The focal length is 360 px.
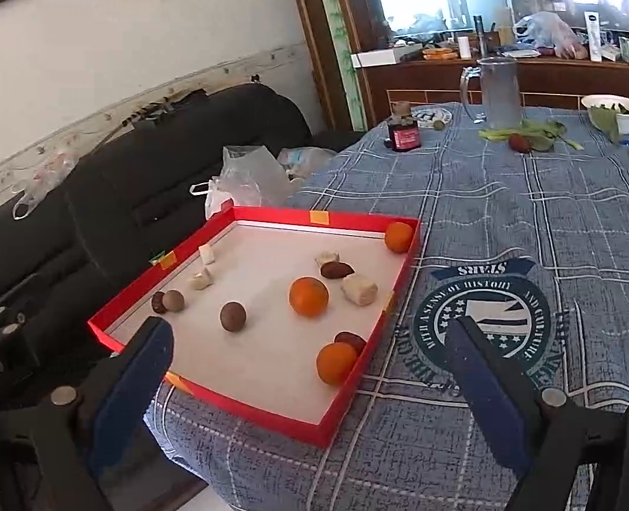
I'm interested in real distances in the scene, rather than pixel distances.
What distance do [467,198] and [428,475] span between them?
14.00 inches

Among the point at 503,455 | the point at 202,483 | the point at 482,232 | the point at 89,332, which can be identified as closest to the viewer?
the point at 503,455

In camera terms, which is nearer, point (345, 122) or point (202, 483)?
point (202, 483)

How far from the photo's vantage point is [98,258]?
3.169 ft

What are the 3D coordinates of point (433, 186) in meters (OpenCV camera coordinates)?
(0.168, -0.096, 0.491)

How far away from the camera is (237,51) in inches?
57.96

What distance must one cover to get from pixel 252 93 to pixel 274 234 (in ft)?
3.683

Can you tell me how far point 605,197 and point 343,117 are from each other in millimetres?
1516

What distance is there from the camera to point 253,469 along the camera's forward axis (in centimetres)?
21.2

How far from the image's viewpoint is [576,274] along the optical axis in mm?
279

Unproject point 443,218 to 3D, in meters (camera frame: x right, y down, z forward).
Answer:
(0.155, -0.042, 0.415)

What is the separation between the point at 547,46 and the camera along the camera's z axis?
88.5 cm

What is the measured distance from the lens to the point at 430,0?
1171 millimetres

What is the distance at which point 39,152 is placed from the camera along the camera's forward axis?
3.235 ft

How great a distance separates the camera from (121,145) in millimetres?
1069

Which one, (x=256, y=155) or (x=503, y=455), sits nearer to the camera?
(x=503, y=455)

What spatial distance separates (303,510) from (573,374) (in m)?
0.202

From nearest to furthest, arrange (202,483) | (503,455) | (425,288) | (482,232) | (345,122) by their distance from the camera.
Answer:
(503,455)
(425,288)
(482,232)
(202,483)
(345,122)

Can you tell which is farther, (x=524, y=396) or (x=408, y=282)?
(x=408, y=282)

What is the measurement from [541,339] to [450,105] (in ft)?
2.315

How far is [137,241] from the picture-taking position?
1.044 m

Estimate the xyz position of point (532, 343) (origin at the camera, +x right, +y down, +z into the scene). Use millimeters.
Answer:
(168, 71, 240)

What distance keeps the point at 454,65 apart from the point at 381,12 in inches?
21.82
